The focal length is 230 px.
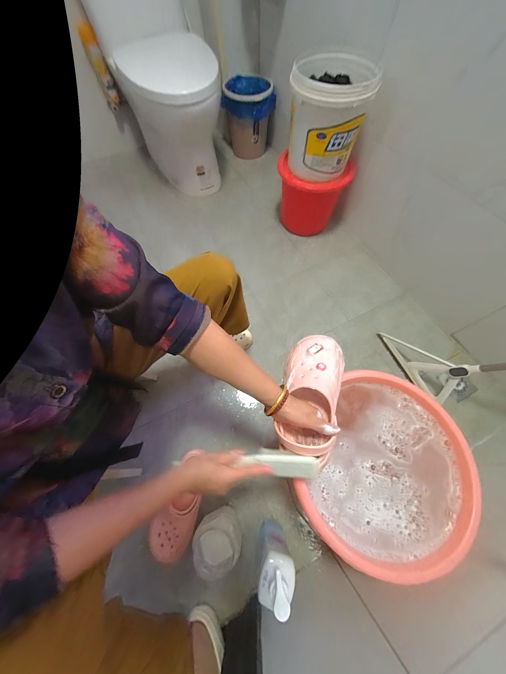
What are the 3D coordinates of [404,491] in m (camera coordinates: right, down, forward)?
(0.292, 0.298, 0.435)

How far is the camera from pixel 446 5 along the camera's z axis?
0.48m

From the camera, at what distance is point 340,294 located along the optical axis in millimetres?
975

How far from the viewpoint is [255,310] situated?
924mm

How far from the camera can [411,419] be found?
0.48 metres

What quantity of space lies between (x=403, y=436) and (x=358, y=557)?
231mm

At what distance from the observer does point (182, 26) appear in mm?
1092

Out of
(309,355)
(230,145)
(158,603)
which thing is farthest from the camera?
(230,145)

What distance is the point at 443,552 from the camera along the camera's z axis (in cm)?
37.7

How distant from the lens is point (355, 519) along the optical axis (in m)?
0.42

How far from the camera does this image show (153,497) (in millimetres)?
325

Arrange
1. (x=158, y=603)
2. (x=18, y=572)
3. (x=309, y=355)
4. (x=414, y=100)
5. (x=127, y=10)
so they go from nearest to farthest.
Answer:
1. (x=18, y=572)
2. (x=309, y=355)
3. (x=158, y=603)
4. (x=414, y=100)
5. (x=127, y=10)

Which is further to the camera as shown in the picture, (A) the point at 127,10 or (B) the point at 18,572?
(A) the point at 127,10

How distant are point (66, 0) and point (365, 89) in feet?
4.56

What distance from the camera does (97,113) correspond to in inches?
51.24

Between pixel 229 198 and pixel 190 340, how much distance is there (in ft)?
4.21

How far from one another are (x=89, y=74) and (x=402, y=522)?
219.7 centimetres

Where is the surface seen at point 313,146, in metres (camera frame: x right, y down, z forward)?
(0.213, -0.672, 0.794)

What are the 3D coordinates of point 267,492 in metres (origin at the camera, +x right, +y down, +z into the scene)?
(0.045, 0.475, 0.687)

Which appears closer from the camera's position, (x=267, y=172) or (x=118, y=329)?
(x=118, y=329)

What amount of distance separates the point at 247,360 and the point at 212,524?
0.48 m

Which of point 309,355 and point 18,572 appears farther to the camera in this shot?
point 309,355

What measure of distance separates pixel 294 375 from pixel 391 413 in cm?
24.3
